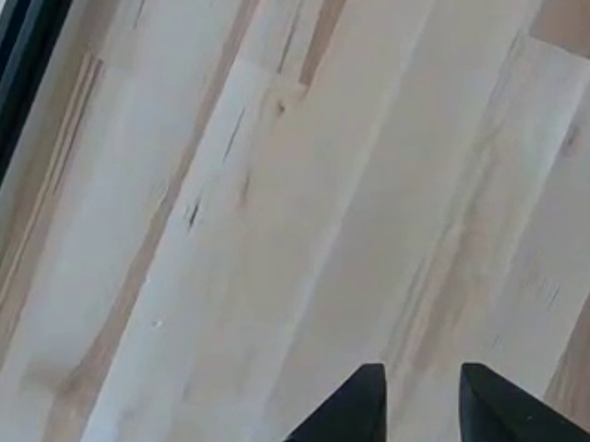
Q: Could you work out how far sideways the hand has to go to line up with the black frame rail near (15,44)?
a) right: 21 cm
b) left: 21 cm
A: b)
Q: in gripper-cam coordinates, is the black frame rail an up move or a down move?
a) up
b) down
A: a)
